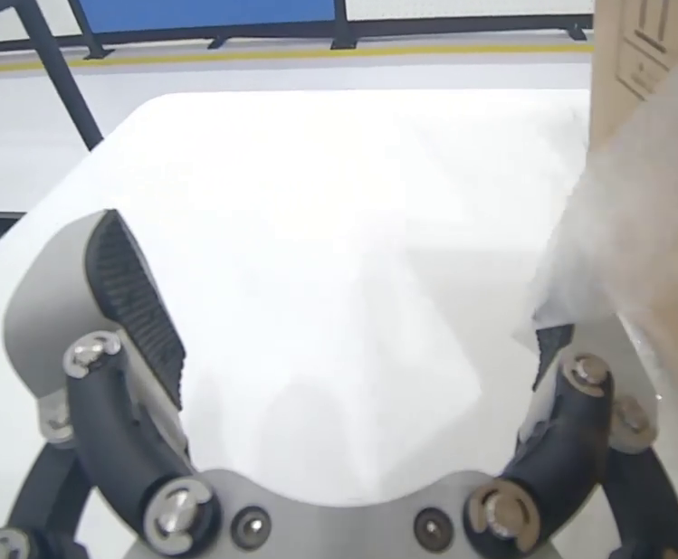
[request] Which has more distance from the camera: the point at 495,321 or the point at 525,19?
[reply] the point at 525,19
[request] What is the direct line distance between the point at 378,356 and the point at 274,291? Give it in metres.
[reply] 0.07 metres
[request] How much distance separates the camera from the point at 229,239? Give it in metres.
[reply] 0.26 metres
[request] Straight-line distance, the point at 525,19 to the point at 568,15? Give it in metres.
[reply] 0.20 metres
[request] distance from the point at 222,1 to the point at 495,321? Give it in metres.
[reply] 2.41 metres
